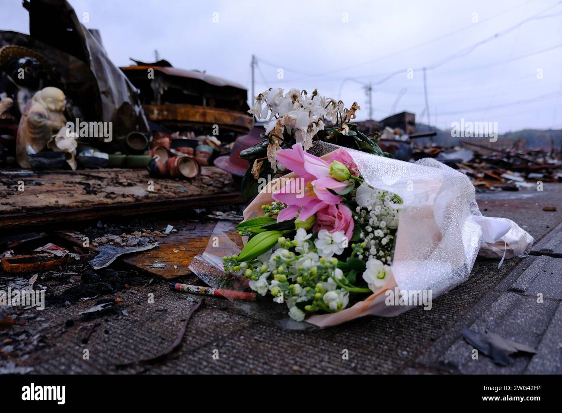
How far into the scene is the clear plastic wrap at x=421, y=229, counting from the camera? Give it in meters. about 0.642 m
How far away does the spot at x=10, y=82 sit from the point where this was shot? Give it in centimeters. about 174.6 cm
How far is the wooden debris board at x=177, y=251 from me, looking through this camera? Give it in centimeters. about 95.4 cm
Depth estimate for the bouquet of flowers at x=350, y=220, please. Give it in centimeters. about 63.7 cm
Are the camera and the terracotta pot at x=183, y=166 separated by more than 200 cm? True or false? false
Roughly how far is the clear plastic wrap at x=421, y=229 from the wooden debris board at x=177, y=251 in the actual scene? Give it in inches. about 20.2 in
